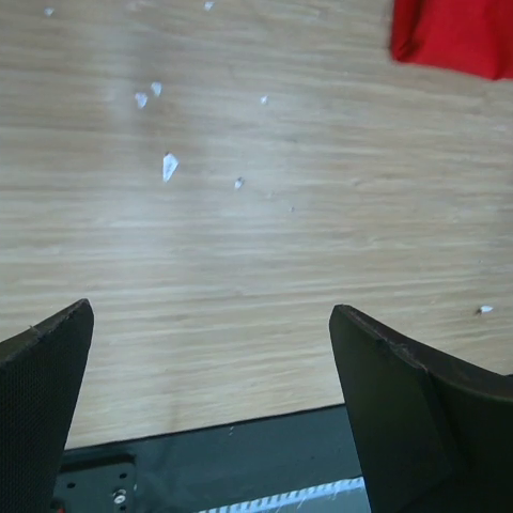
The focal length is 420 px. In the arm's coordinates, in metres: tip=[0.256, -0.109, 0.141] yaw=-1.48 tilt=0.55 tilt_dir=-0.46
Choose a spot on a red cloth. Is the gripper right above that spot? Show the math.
Red cloth: at (495, 40)
Spot straight below the gripper: (153, 207)
Gap right in the image ~ 0.234 m
Gap up in the image ~ 0.099 m
Image right, in the arm's axes = (cos(yaw), sin(yaw)) = (cos(-1.48), sin(-1.48)) = (0.091, -0.996)
Image up, in the arm's axes = (-sin(yaw), cos(yaw)) = (0.996, 0.091)
Move = gap right * image right + gap up * image up = 0.234 * (0.091, -0.996) + 0.099 * (0.996, 0.091) = (0.120, -0.224) m
Target = tip + move = (0.256, -0.109) + (0.120, -0.224) = (0.376, -0.333) m
Distance to move = sqrt(0.120**2 + (-0.224)**2) = 0.254 m
Lined up (within 0.02 m)? 0.254 >= 0.02, so no
